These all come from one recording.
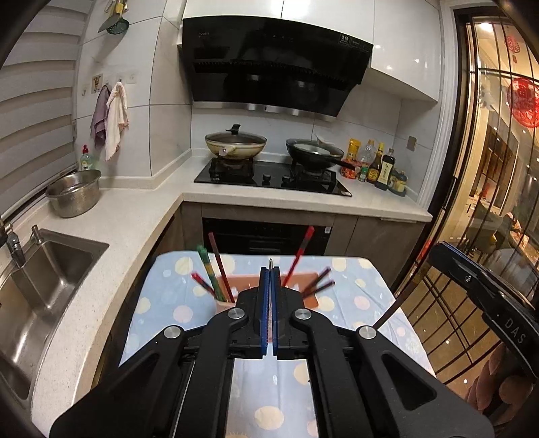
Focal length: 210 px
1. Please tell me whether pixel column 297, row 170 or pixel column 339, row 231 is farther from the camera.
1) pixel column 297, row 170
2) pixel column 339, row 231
1) pixel column 297, row 170
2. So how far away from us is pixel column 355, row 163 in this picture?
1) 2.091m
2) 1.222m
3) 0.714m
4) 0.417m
2) 1.222m
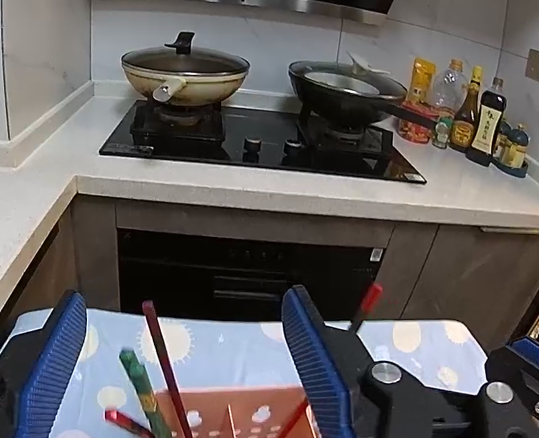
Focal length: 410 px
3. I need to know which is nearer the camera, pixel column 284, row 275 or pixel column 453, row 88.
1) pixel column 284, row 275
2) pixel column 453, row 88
1) pixel column 284, row 275
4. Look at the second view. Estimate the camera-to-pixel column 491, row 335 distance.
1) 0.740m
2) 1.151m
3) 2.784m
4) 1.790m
2) 1.151m
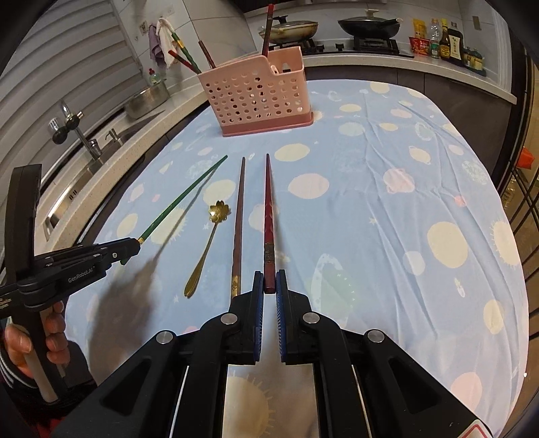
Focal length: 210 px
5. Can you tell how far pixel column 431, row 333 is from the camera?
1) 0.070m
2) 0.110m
2) 0.110m
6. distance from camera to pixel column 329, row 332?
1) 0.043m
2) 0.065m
2) 0.065m
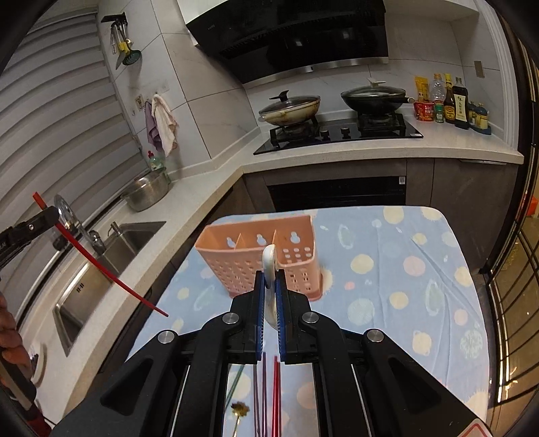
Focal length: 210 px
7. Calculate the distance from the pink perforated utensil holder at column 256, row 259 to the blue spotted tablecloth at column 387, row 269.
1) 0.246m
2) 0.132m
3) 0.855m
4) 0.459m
1) 0.246m
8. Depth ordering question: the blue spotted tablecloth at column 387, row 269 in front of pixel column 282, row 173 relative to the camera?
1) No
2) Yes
2) Yes
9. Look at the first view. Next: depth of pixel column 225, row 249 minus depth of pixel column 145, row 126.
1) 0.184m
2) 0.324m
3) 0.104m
2) 0.324m
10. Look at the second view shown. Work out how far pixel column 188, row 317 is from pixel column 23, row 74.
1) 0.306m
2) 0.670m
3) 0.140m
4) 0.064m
2) 0.670m
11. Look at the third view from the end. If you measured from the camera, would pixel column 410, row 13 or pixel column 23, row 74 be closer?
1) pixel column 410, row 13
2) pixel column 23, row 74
2) pixel column 23, row 74
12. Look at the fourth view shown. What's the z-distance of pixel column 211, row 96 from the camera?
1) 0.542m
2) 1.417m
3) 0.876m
3) 0.876m
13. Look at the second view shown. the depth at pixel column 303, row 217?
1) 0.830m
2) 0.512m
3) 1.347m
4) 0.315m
1) 0.830m
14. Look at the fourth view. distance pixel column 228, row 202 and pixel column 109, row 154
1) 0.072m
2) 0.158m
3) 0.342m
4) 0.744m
4) 0.744m
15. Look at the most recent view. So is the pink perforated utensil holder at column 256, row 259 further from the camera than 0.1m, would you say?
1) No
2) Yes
2) Yes
